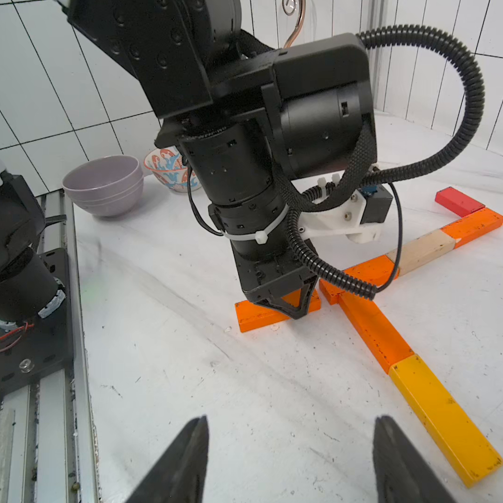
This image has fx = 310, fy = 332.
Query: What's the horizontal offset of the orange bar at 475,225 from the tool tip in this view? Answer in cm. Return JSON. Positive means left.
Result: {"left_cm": -23.9}
